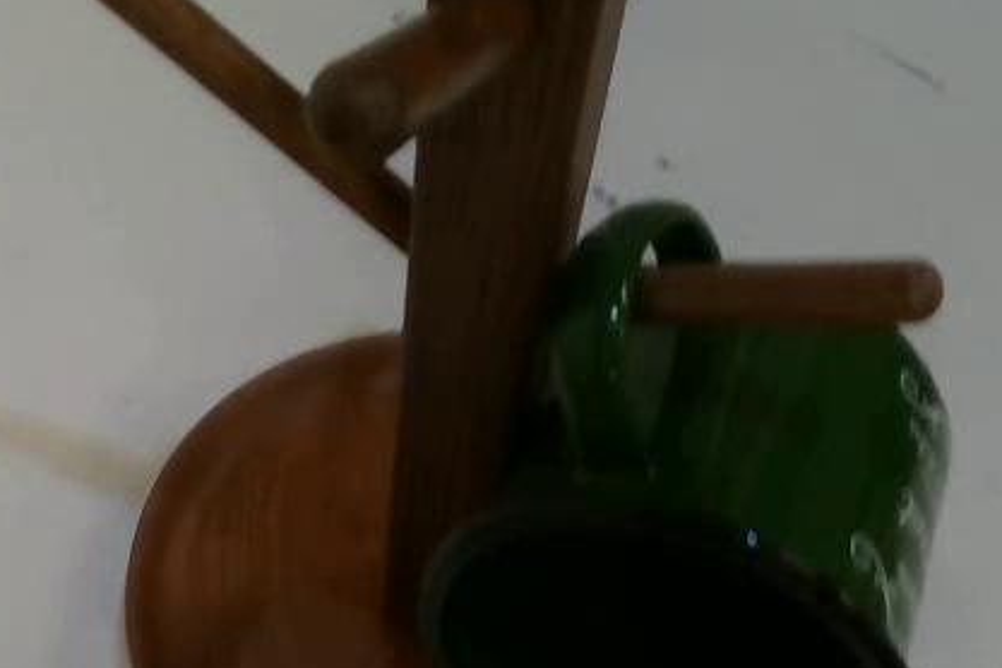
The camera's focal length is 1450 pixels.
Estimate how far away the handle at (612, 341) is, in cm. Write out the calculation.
True size ≈ 4.4 cm
Endpoints: (575, 448), (662, 204)
Size in pixels = √((662 - 575)² + (448 - 204)²) = 259 px
Depth = focal length · true size / size in pixels = 1450 · 4.4 / 259 = 24.6 cm
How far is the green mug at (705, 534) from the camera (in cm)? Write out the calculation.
True size ≈ 7.6 cm
Endpoints: (519, 451), (912, 626)
Size in pixels = √((912 - 519)² + (626 - 451)²) = 430 px
Depth = focal length · true size / size in pixels = 1450 · 7.6 / 430 = 25.6 cm
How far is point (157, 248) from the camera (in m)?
0.416
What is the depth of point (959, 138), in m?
0.480
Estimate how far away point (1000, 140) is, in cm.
48.1
